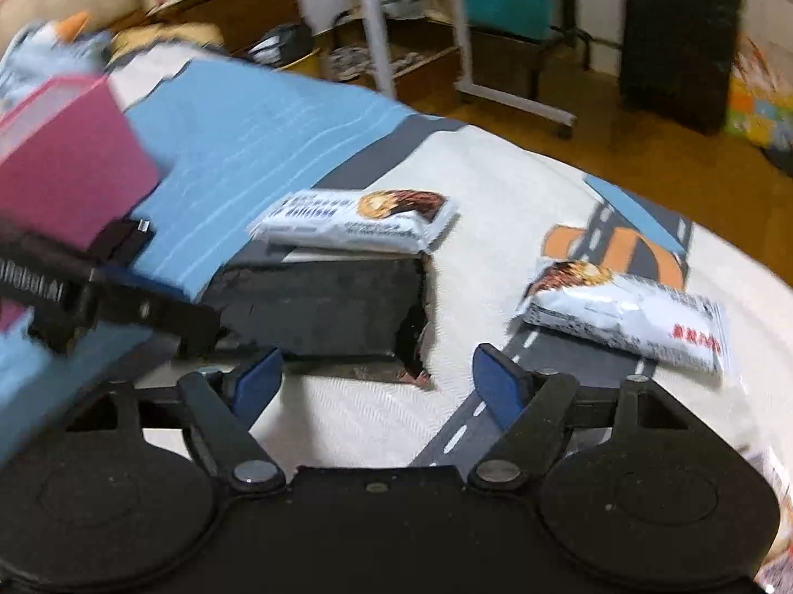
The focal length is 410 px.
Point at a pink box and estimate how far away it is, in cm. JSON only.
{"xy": [62, 165], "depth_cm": 23.5}
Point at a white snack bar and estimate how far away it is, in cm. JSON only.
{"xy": [392, 220], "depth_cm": 18.4}
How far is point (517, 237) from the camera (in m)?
0.198
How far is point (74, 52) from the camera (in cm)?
72.0
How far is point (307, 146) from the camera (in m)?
0.296
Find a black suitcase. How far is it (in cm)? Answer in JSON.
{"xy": [689, 49], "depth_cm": 75.5}
